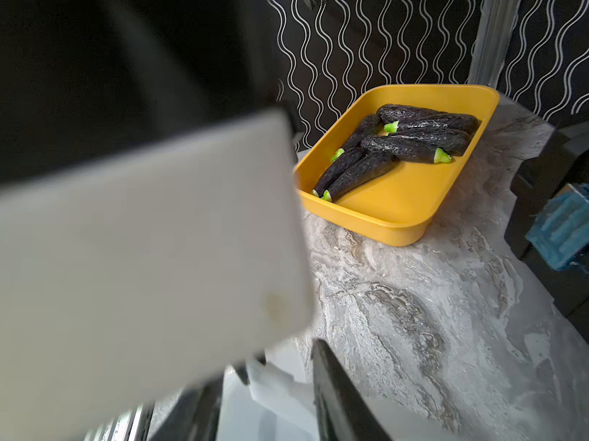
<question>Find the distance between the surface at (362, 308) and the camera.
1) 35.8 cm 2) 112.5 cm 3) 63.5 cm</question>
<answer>1</answer>
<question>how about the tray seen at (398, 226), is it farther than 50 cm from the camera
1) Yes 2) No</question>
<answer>2</answer>
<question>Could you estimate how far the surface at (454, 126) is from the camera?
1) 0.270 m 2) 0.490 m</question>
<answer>2</answer>
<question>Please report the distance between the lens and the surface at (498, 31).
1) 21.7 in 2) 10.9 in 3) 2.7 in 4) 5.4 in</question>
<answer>1</answer>
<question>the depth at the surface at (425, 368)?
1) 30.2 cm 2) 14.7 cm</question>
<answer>1</answer>
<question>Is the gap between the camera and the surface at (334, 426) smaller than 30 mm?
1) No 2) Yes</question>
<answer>1</answer>
